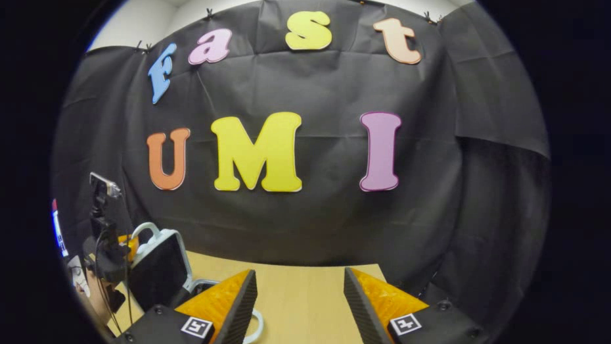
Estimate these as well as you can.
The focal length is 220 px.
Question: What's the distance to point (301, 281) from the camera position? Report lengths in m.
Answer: 0.694

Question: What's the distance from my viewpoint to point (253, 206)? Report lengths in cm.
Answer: 78.4

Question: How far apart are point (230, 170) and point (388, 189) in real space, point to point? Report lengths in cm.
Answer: 61.9

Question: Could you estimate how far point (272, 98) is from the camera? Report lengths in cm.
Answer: 74.5

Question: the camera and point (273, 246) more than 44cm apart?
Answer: Yes.

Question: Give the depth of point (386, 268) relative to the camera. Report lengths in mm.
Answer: 802

